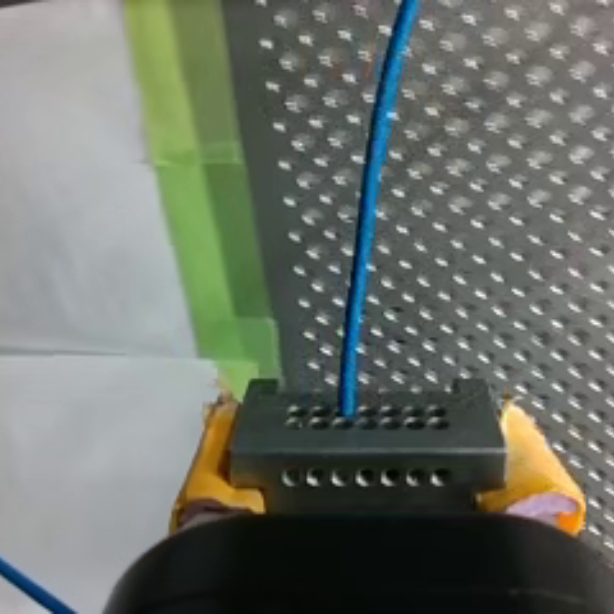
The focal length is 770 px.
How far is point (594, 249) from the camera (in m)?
0.403
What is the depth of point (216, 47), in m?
0.390
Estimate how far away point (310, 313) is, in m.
0.444
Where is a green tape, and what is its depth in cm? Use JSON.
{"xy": [175, 26], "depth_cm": 39.0}
